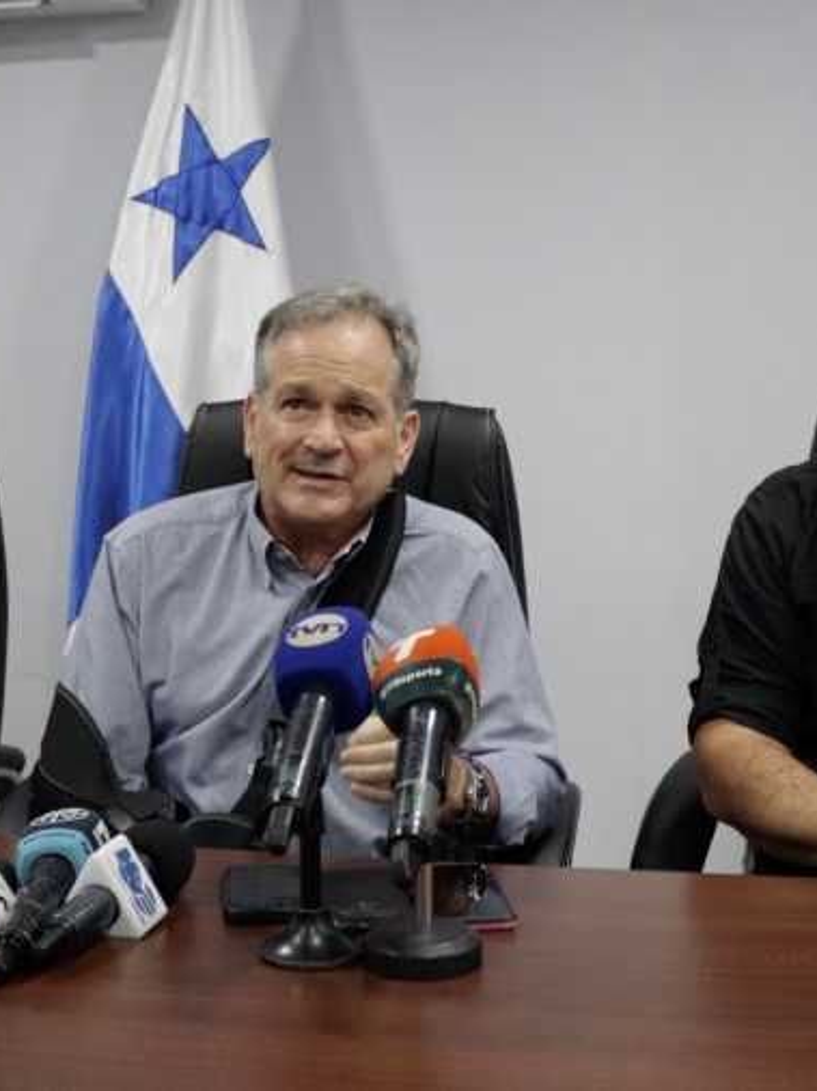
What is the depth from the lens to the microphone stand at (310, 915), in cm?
146.4
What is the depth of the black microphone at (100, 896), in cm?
152.7
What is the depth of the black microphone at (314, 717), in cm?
139.3
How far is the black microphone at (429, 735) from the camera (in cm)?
136.6
